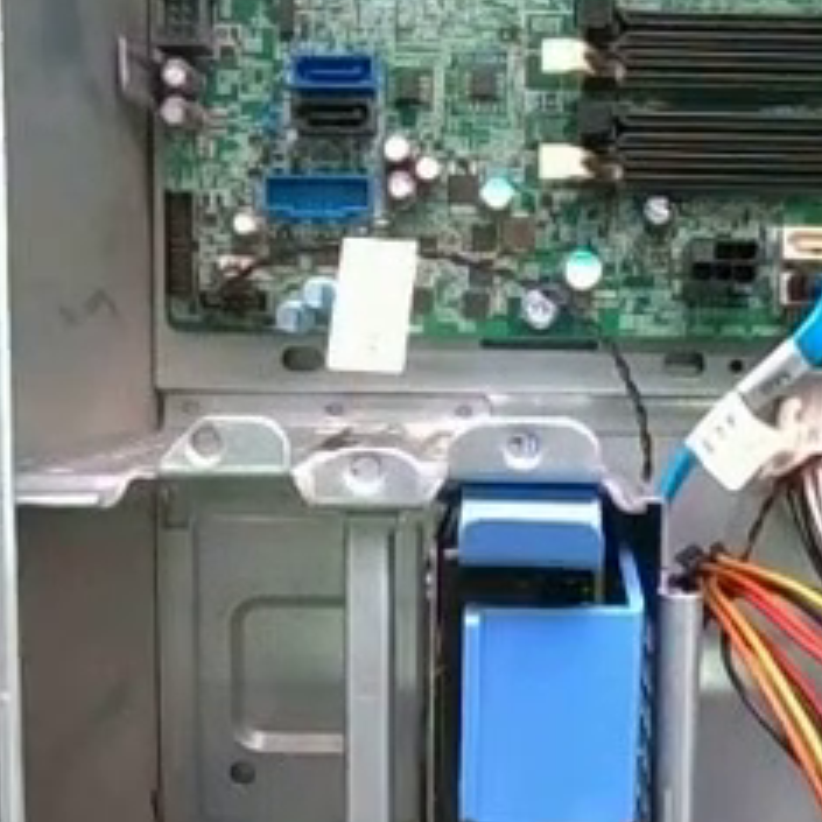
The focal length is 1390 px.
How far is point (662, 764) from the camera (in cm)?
17.4
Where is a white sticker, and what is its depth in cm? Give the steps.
Location: (369, 341)
Opposite edges: (364, 373), (379, 241)
Size in pixels = sqrt((379 - 364)**2 + (373 - 241)**2) = 133 px
Real size ~ 2.4 cm
Distance from the camera = focal length * real size / size in pixels = 1390 * 2.4 / 133 = 25.1 cm
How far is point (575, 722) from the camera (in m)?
0.162
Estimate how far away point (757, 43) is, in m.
0.286
